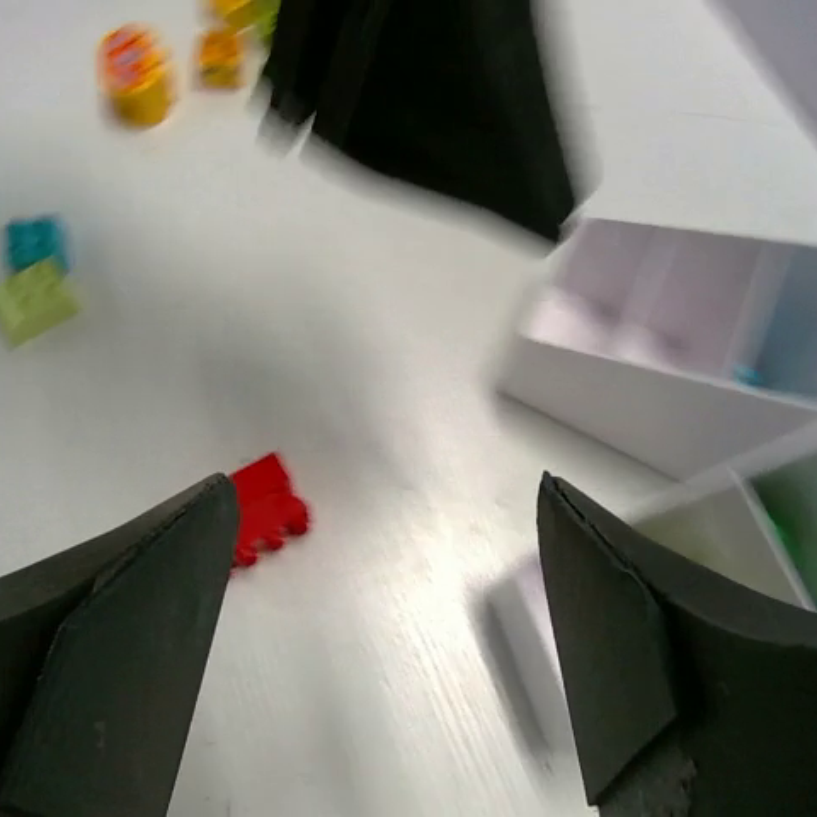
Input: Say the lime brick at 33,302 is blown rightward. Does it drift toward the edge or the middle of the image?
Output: The middle.
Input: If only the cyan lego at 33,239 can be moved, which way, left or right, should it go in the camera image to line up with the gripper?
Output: Right.
